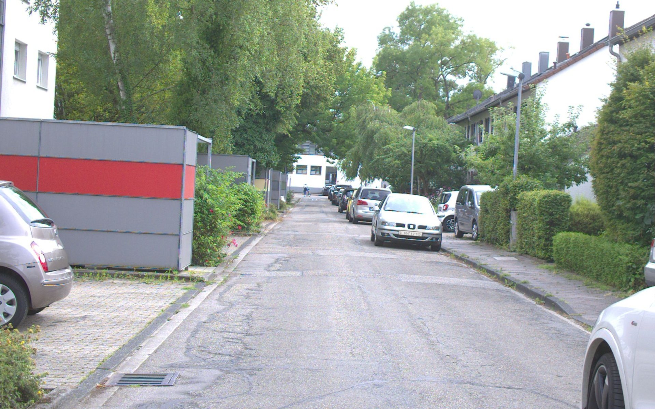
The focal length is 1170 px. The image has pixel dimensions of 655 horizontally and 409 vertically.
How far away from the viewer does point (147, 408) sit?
314 inches

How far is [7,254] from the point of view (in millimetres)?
11487

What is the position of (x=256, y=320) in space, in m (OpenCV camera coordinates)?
(-0.77, 1.33, 13.00)

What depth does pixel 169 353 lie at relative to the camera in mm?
10459

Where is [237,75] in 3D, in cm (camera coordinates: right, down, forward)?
(-260, -370, 3490)

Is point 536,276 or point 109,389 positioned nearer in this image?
point 109,389

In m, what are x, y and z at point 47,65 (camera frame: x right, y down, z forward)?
(-10.13, -4.89, 42.68)

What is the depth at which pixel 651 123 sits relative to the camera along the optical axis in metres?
18.8

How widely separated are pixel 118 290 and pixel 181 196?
9.09 ft

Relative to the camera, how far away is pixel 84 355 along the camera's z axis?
397 inches

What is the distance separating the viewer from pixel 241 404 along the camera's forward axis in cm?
804

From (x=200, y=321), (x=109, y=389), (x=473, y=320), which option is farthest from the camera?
(x=473, y=320)

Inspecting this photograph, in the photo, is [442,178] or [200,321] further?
[442,178]

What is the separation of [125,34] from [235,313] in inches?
851

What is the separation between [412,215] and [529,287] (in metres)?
10.6

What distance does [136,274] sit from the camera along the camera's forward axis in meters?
17.7

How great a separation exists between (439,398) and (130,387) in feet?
7.63

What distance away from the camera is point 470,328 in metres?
13.1

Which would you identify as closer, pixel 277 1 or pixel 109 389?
pixel 109 389

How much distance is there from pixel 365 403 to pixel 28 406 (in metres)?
2.37

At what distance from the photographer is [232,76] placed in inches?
1301

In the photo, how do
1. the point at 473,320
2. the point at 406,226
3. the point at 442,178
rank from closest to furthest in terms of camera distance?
the point at 473,320 < the point at 406,226 < the point at 442,178

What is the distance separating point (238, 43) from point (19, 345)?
28.0 m
